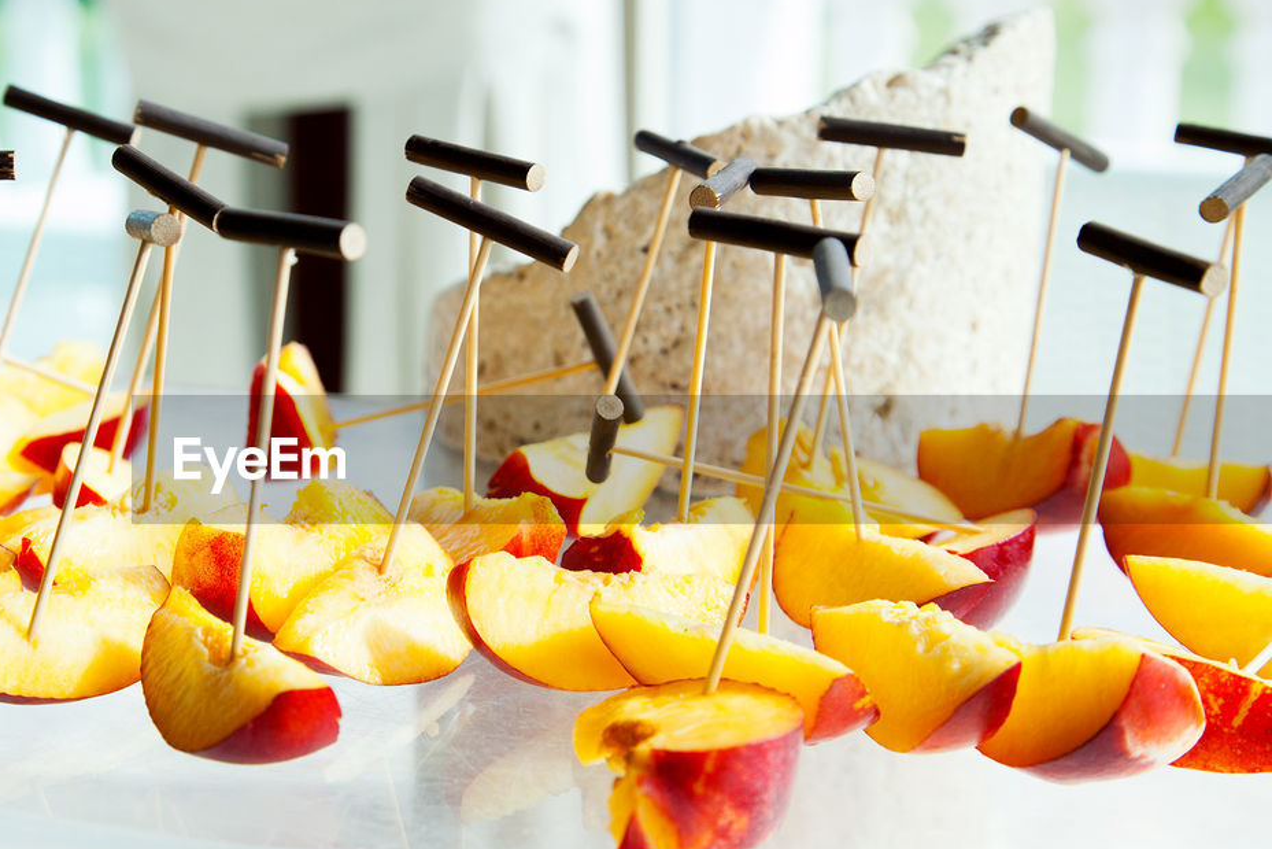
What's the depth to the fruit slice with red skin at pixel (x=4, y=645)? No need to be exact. 56 cm
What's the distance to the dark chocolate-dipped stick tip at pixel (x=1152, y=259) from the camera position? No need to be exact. 51 cm
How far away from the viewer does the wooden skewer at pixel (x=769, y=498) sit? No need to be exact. 51 cm
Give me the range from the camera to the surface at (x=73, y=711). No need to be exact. 56 cm
